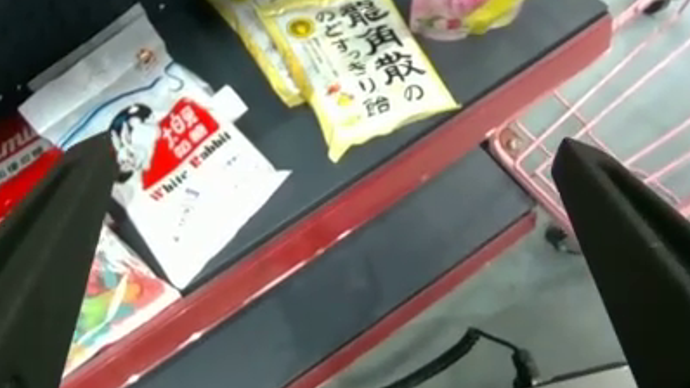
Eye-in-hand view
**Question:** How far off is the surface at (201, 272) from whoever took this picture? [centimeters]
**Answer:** About 48.0 cm

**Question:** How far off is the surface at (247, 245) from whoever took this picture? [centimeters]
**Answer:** About 49.0 cm

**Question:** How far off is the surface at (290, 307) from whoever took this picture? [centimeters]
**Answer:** About 86.4 cm

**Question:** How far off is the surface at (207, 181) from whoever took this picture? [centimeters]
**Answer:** About 48.8 cm

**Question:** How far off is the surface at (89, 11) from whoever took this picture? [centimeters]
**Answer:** About 54.3 cm

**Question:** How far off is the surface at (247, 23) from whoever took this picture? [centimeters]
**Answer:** About 57.0 cm

